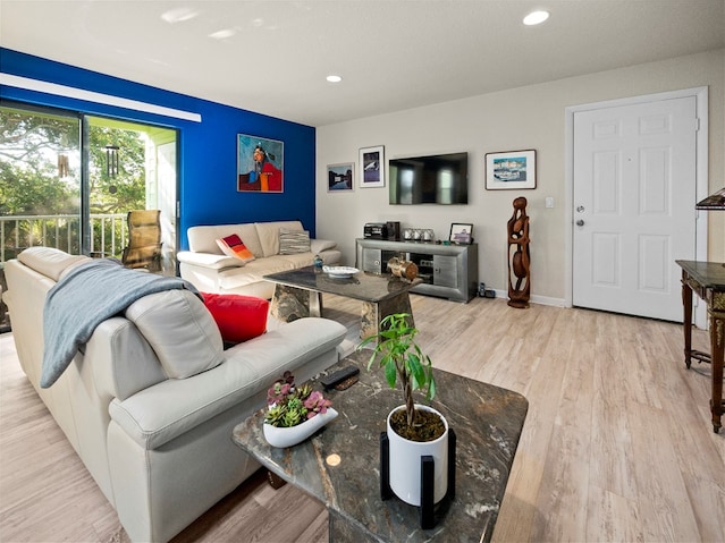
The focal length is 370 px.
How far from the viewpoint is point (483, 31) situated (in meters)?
2.70

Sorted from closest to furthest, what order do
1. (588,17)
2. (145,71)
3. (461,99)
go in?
1. (588,17)
2. (145,71)
3. (461,99)

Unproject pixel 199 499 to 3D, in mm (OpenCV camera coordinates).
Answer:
(-531, 742, 1196)

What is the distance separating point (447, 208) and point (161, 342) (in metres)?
4.03

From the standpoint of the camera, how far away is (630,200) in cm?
347

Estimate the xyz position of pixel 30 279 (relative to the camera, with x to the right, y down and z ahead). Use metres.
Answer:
(-1.49, 0.04, 1.64)

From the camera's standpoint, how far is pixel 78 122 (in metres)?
3.45

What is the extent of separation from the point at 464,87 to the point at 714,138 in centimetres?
222

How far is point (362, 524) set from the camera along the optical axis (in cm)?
74

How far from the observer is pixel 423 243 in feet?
14.6

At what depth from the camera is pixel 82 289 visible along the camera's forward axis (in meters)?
1.29

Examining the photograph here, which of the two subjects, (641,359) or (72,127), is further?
(72,127)

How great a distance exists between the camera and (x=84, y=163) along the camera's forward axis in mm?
3484

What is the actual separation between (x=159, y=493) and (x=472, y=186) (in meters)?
4.18

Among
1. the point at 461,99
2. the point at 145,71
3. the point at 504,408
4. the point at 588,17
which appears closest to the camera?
the point at 504,408

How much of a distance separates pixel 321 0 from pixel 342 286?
6.16ft

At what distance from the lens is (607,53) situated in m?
3.10

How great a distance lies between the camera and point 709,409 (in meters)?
1.93

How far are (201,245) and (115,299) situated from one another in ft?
10.6

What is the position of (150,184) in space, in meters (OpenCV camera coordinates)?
(-2.46, -1.01, 4.25)

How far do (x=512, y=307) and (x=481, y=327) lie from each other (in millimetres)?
814

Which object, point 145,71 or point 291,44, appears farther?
point 145,71

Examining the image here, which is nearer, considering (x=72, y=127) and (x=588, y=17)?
(x=588, y=17)
